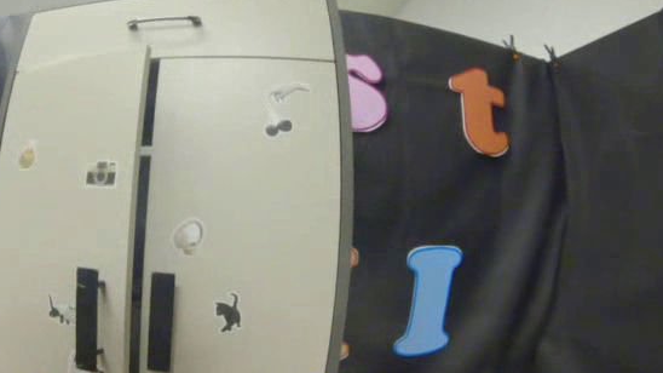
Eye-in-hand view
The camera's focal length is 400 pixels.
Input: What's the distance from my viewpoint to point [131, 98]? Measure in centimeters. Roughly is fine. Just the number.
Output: 42
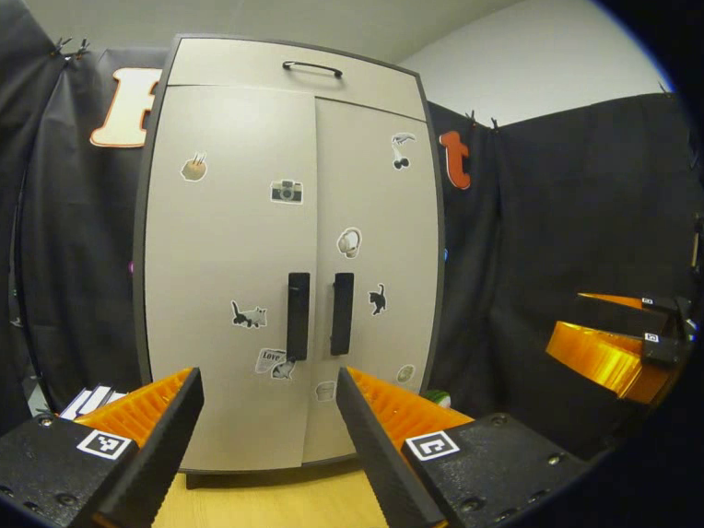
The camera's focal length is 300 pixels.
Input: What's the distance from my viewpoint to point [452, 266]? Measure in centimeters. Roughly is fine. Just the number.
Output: 97
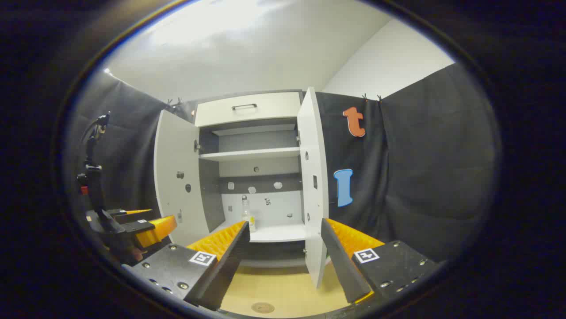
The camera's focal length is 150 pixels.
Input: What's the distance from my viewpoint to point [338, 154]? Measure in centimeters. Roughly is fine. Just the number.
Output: 95
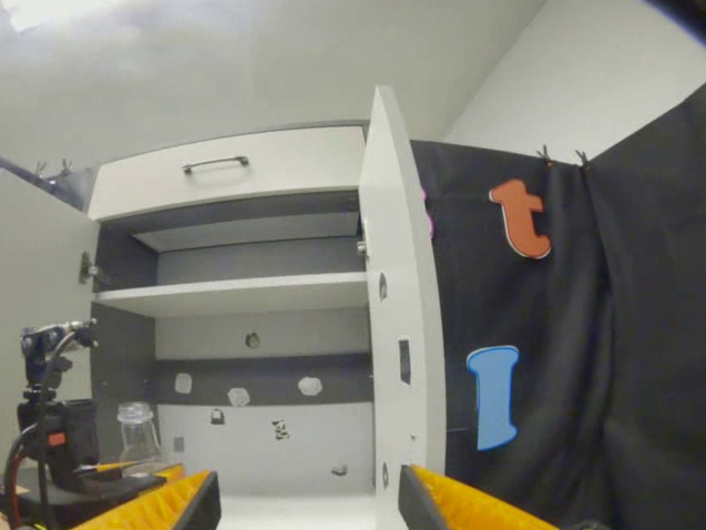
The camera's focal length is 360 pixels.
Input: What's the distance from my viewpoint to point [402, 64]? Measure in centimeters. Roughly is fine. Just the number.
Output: 180
